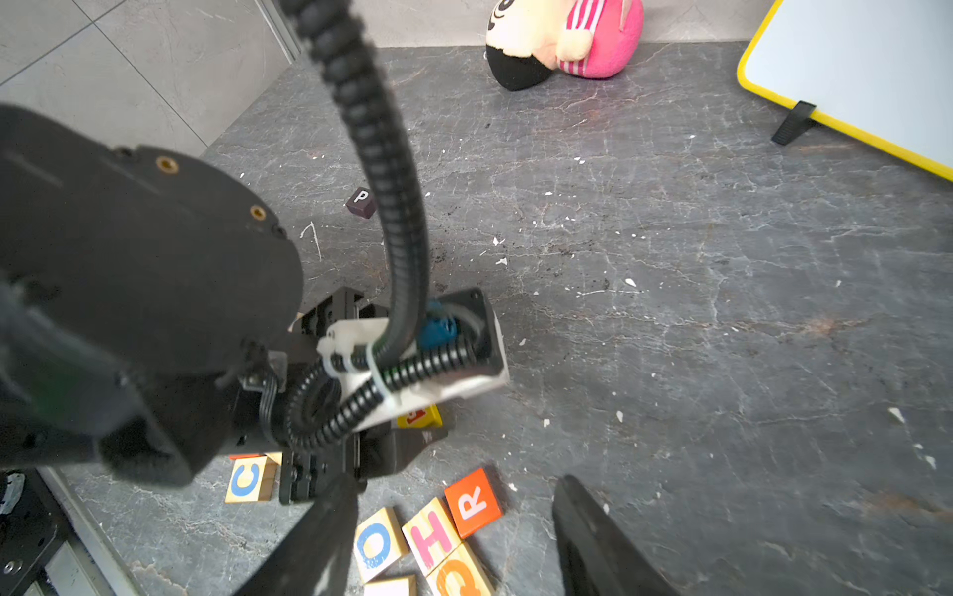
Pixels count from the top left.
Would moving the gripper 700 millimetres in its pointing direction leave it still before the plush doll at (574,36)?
no
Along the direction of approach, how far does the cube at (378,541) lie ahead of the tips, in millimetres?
68 millimetres
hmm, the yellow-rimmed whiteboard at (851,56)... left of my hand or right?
right
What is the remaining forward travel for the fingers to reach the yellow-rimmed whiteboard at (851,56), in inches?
9.9 inches
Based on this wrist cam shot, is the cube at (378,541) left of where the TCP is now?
yes
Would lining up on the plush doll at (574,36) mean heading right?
yes
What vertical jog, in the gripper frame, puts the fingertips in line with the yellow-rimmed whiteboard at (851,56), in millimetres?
up by 129 millimetres
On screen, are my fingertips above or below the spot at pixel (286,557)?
above
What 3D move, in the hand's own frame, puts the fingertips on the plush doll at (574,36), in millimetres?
right by 124 millimetres, then up by 166 millimetres, then forward by 391 millimetres
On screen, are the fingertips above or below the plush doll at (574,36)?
below
